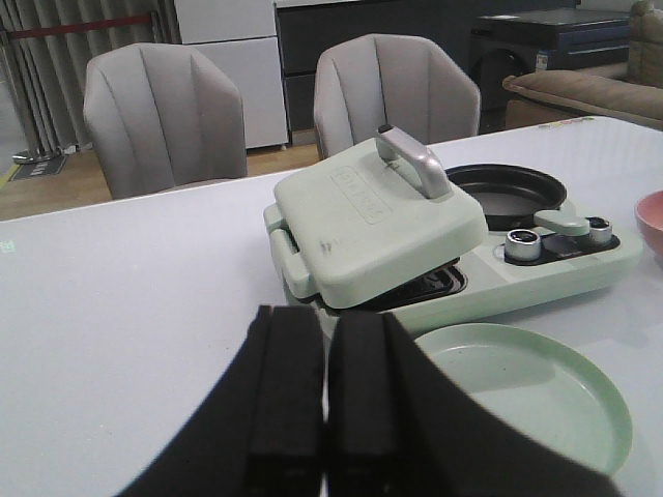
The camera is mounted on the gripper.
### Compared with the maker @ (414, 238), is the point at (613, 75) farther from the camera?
Yes.

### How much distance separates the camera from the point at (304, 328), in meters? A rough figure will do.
It's about 0.10 meters away.

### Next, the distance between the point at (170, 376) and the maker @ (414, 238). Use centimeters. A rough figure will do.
Estimated: 26 centimeters.

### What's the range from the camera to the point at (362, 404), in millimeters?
Maybe 85 millimeters.

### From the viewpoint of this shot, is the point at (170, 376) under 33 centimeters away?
No.

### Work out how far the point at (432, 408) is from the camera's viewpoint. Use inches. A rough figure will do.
Close to 3 inches.

